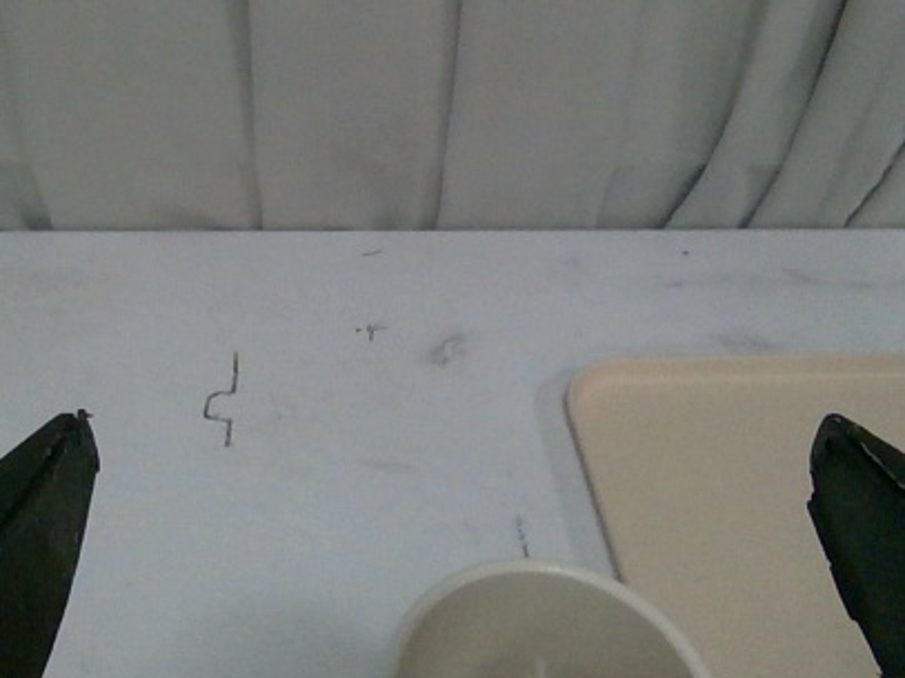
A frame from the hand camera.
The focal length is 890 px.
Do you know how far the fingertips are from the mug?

Estimated at 24.4 cm.

